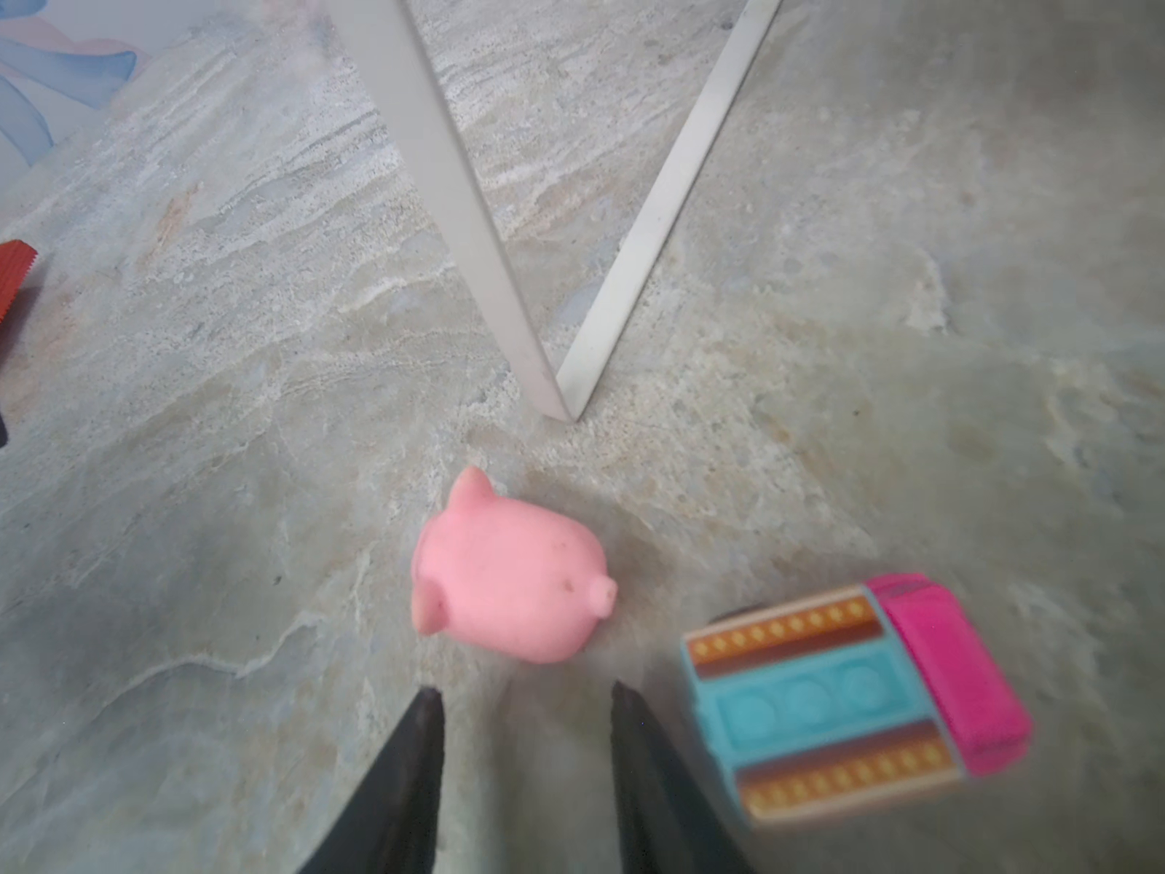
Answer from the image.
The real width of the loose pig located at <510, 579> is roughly forty millimetres.
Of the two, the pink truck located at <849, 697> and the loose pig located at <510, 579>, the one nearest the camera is the pink truck.
